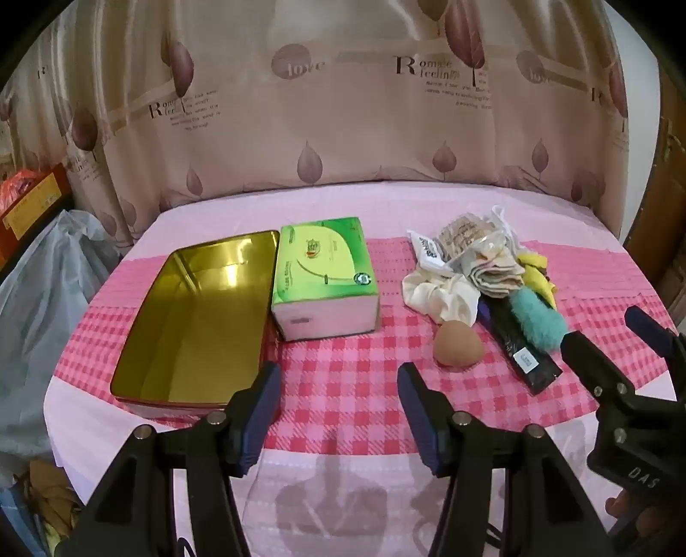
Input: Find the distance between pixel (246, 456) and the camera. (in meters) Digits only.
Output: 0.068
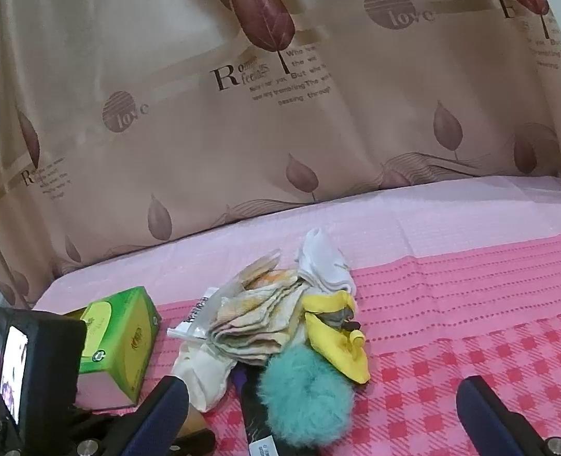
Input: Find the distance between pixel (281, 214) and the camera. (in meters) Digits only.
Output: 0.568
